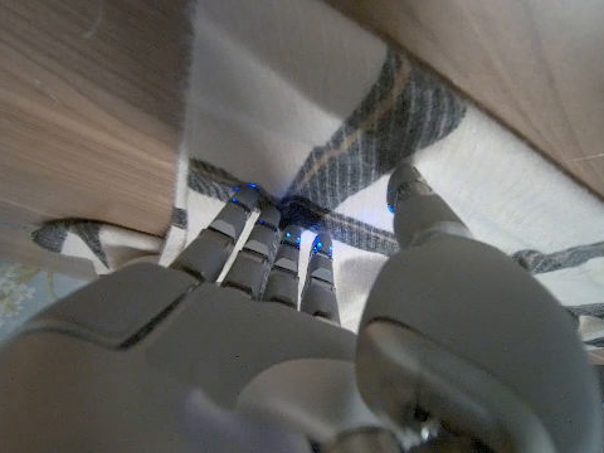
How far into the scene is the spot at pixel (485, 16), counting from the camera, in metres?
0.090 m

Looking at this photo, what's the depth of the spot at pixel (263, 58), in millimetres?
112 mm

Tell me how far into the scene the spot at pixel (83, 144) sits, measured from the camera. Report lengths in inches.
6.9 in

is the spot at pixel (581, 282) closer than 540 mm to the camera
Yes

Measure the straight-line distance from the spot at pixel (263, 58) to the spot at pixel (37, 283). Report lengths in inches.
25.5 in

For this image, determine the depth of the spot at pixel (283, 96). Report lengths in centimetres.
12.5 cm

